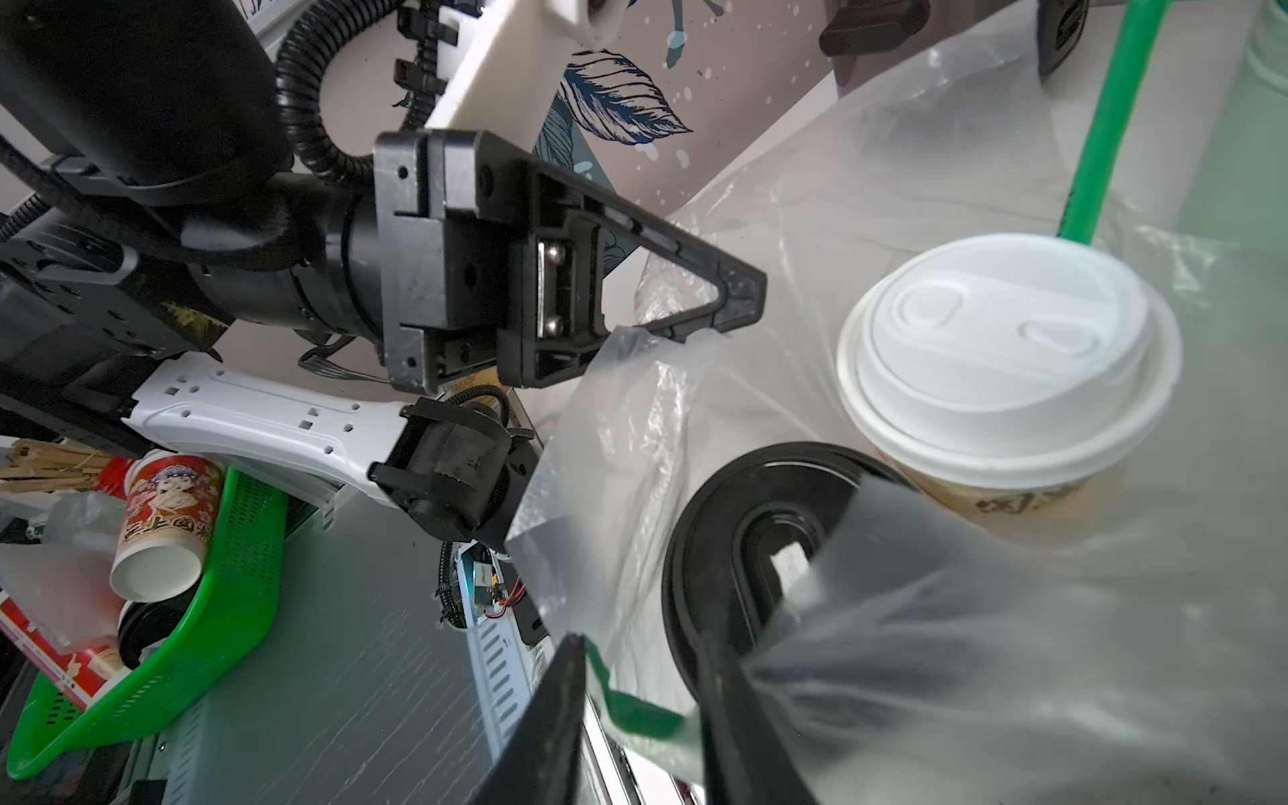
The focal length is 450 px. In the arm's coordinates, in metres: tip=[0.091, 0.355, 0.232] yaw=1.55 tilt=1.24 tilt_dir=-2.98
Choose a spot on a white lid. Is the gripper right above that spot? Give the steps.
White lid: at (1008, 353)
Going straight down, the gripper lands at: (834, 764)
Offset right in the picture ~ 0.098 m
Offset up in the picture ~ 0.066 m
Picture right, in the arm's axes = (cos(yaw), sin(yaw)) = (cos(1.55), sin(1.55)) = (0.021, 1.000)
Picture up, in the arm's axes = (-sin(yaw), cos(yaw)) = (-1.000, 0.021)
Move = offset right * picture right + offset up * picture up = 0.098 * (0.021, 1.000) + 0.066 * (-1.000, 0.021) = (-0.064, 0.099) m
Goal = tip + move = (0.091, 0.355) + (-0.064, 0.099) = (0.027, 0.454) m
Length of the move = sqrt((-0.064)**2 + 0.099**2) = 0.118 m
Lined up (within 0.02 m)? 0.118 >= 0.02, so no
